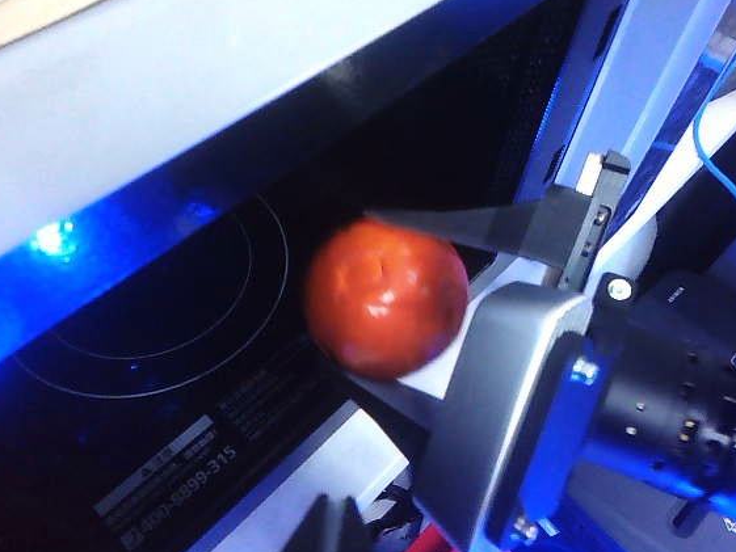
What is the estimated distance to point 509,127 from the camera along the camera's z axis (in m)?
0.281

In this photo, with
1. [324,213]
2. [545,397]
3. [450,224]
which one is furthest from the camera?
[324,213]

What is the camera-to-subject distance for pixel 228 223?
34.7cm

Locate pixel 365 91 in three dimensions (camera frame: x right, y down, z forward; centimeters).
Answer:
(-0.1, -4.1, 13.1)

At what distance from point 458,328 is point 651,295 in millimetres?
498

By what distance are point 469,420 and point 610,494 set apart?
0.476m

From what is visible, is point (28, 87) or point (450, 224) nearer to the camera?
point (28, 87)

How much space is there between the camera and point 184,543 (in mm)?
258

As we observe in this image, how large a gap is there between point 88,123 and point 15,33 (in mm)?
27

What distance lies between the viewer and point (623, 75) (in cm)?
26.7

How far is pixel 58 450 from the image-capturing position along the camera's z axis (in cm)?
27.3

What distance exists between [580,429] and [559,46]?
0.158 m

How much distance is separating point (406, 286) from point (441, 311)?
0.020 meters

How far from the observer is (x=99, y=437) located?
0.278 meters

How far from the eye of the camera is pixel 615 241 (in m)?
0.435

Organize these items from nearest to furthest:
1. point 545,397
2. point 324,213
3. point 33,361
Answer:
point 545,397, point 33,361, point 324,213

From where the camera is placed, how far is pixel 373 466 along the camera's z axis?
314 mm

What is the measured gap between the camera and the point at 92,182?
94mm

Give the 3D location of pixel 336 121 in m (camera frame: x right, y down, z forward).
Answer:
(-0.007, -0.034, 0.130)

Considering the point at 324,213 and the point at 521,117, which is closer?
the point at 521,117

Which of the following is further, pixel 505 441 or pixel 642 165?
pixel 642 165

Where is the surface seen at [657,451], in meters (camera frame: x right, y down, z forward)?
(0.098, 0.060, 0.200)
